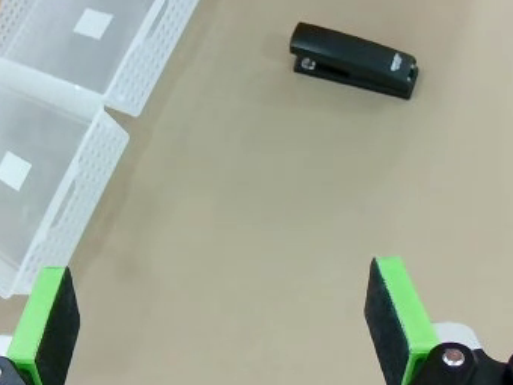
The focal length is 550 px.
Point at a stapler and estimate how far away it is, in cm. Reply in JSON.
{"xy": [353, 59], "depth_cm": 46.7}
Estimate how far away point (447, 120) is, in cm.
45.8
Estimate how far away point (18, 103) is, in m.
0.672
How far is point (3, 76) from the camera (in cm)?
64.9
